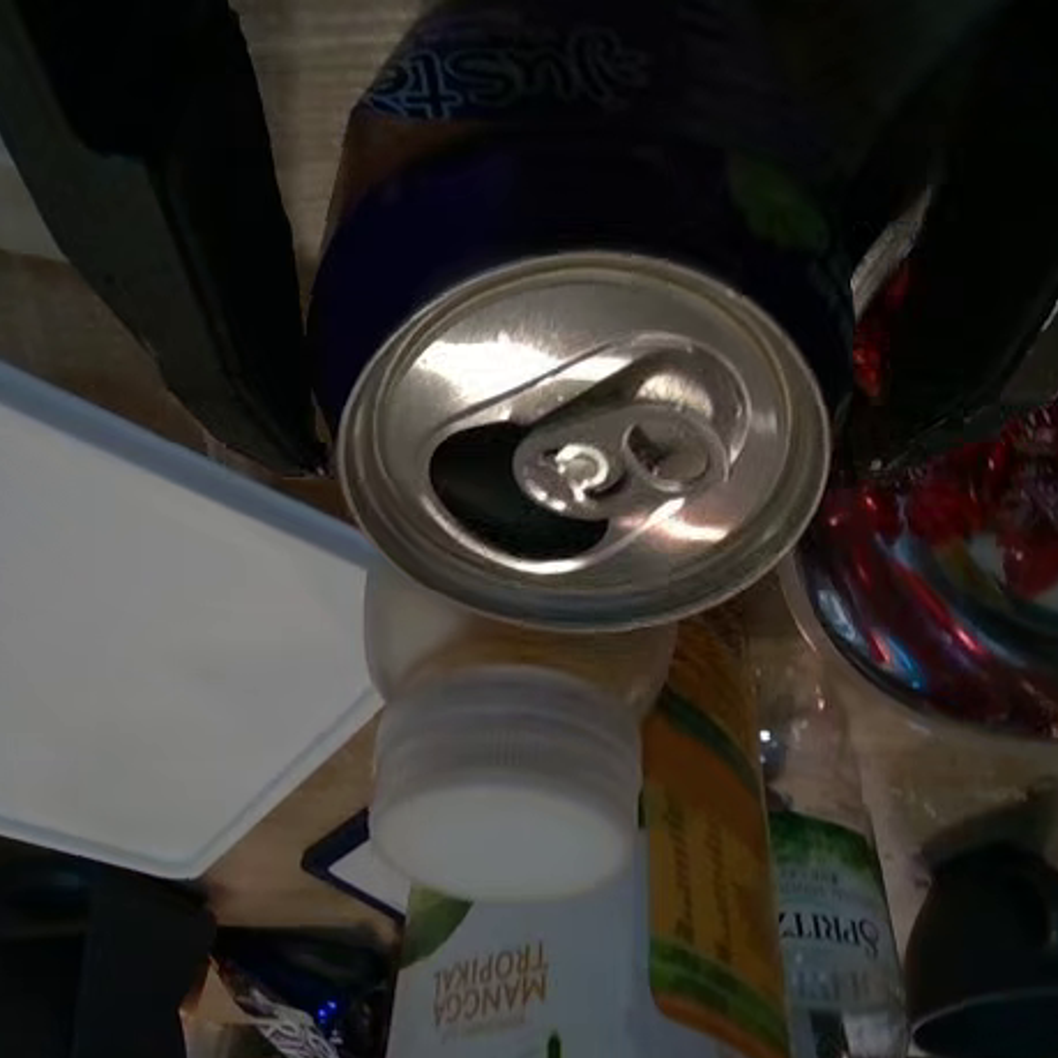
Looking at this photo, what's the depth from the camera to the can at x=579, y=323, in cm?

7

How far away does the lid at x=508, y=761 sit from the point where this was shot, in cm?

13

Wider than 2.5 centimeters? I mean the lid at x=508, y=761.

Yep

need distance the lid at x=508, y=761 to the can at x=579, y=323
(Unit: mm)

75

